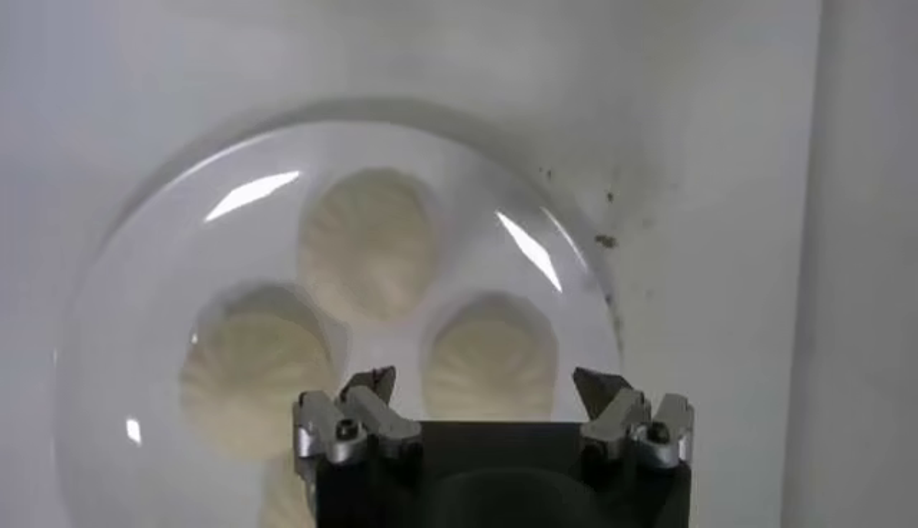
How wide must the gripper open to fit around the baozi at (365, 260)?
A: 16.5 cm
B: 23.7 cm
C: 8.1 cm
D: 11.5 cm
C
How far apart are the plate at (172, 258) and the baozi at (365, 260) in real space, point to point?
A: 10.5 cm
B: 5.3 cm
C: 7.5 cm
D: 3.8 cm
A
